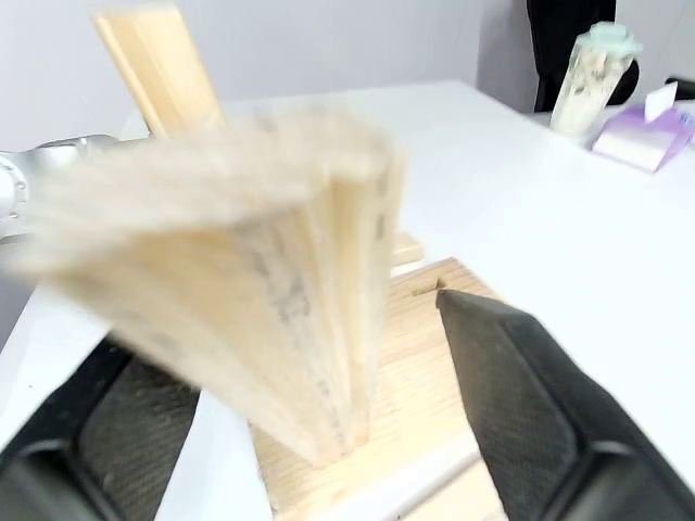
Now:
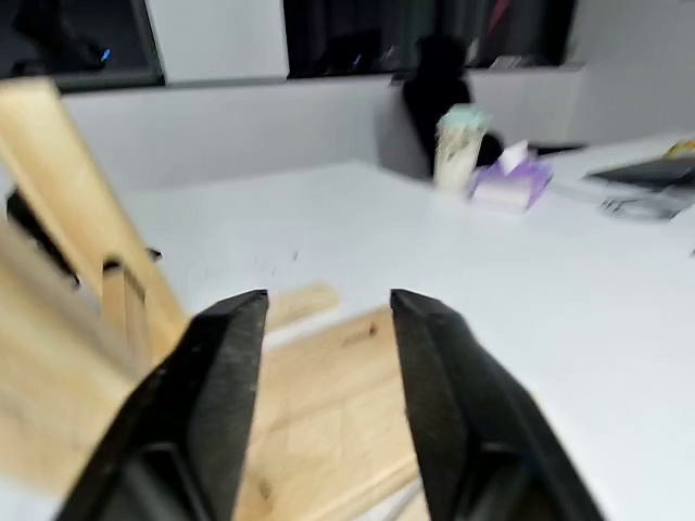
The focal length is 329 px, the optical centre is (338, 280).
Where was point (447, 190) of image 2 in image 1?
[566, 130]
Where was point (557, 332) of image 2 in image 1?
[662, 323]
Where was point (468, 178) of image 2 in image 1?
[594, 119]
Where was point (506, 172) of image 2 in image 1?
[647, 120]
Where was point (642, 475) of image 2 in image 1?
out of view
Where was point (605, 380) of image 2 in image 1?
out of view
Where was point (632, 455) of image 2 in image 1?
out of view
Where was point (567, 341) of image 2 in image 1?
[671, 334]
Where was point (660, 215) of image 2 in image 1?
out of view
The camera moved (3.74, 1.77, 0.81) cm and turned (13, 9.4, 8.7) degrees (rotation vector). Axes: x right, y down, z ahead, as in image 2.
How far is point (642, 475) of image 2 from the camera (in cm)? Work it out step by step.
In image 1: out of view, so can't triangulate
Estimated depth ≈ 20.5 cm
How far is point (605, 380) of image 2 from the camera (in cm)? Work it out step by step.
In image 1: out of view, so can't triangulate
Estimated depth ≈ 27.0 cm
